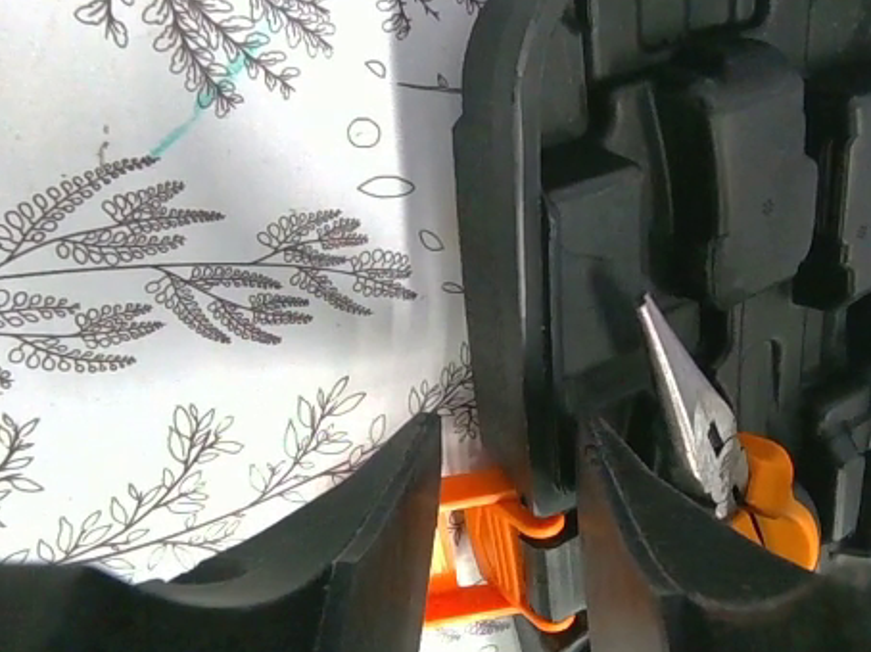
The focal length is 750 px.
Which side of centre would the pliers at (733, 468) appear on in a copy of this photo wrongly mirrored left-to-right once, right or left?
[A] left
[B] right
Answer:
[A] left
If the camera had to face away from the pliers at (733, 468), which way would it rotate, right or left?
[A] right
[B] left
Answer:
[B] left
